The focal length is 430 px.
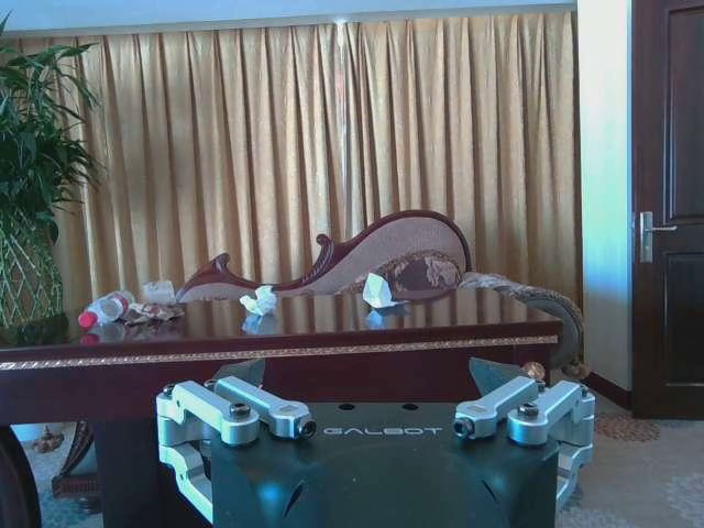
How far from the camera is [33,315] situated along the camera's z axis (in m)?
2.215

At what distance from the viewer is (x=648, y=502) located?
1.479m

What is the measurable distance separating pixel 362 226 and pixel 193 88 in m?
1.451

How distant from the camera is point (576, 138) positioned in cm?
287.7

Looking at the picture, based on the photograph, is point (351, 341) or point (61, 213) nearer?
point (351, 341)

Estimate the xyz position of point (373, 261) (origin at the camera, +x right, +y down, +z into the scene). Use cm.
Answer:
(13.9, -2.9, 232.3)

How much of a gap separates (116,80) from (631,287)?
10.802ft

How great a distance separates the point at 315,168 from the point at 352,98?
0.529 m

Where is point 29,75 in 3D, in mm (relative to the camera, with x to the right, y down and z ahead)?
(-1790, -1076, 2394)

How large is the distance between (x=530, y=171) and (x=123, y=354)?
2843 millimetres

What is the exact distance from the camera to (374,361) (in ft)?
2.620

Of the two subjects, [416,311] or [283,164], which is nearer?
[416,311]

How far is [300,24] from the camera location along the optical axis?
279.6 cm

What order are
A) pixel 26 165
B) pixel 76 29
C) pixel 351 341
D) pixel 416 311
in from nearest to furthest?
pixel 351 341, pixel 416 311, pixel 26 165, pixel 76 29

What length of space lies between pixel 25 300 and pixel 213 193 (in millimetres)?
1233

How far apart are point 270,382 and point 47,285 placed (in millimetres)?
2078

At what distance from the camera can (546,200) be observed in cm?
294.3

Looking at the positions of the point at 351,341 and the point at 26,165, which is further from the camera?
the point at 26,165

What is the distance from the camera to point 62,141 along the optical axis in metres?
2.291

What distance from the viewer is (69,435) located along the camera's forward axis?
5.458ft

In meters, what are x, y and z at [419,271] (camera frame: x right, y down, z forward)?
(0.354, 0.022, 2.119)

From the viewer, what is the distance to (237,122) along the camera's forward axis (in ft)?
9.355

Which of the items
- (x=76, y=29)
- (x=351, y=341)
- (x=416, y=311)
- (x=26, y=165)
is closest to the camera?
(x=351, y=341)
